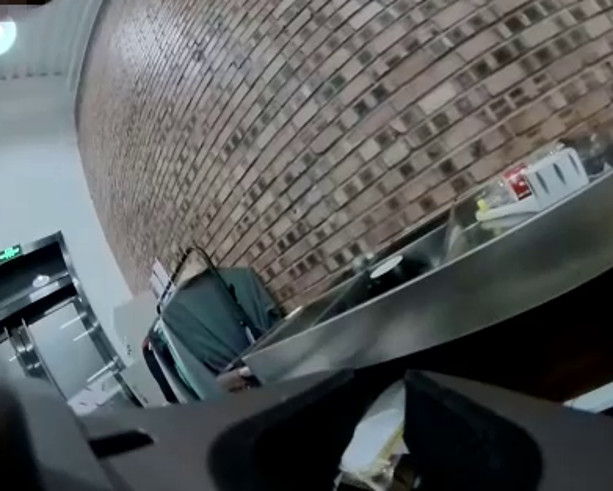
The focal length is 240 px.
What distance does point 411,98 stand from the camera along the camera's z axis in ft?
1.805

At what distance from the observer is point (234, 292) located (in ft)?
3.163

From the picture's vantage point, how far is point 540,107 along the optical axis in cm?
35.6

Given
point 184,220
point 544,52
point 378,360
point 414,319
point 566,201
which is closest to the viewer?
point 566,201

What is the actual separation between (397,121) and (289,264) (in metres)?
0.679

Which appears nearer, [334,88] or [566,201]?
[566,201]

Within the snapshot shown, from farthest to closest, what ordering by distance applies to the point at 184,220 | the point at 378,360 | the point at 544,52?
the point at 184,220 → the point at 544,52 → the point at 378,360

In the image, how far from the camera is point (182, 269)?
1.117 metres

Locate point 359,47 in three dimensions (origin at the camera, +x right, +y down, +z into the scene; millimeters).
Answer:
(121, -595, 584)

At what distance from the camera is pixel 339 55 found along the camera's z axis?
627mm

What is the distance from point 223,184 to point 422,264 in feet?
3.174

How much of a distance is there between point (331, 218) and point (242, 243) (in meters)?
0.508

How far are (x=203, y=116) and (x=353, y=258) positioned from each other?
0.947 metres

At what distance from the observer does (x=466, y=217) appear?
0.472m

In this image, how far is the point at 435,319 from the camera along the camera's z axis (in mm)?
200

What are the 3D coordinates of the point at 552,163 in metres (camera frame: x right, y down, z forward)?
(0.265, -0.097, 0.164)

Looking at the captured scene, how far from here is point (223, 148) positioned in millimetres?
1026

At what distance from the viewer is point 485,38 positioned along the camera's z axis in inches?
15.00

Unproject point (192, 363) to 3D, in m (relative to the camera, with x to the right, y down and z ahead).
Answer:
(-0.441, 0.422, 0.837)

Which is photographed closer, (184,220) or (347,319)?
(347,319)

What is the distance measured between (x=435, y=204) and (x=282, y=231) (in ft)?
1.932

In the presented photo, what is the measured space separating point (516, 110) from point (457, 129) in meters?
0.170

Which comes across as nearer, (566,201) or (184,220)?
(566,201)
